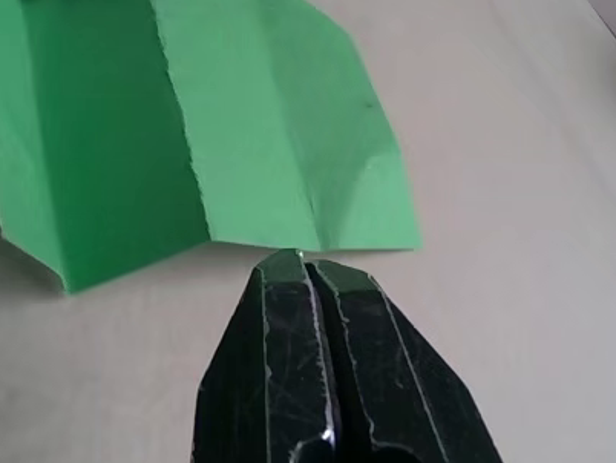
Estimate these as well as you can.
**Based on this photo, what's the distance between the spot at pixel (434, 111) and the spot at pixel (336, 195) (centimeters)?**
Just about 5.9 cm.

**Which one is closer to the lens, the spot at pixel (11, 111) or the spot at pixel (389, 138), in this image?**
The spot at pixel (11, 111) is closest.

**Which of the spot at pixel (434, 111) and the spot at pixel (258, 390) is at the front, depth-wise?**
That would be the spot at pixel (258, 390).

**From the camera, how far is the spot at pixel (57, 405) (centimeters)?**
About 12.3 cm from the camera.

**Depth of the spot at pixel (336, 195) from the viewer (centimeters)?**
Roughly 16.5 cm.

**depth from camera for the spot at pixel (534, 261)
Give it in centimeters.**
It's roughly 18.7 cm from the lens.

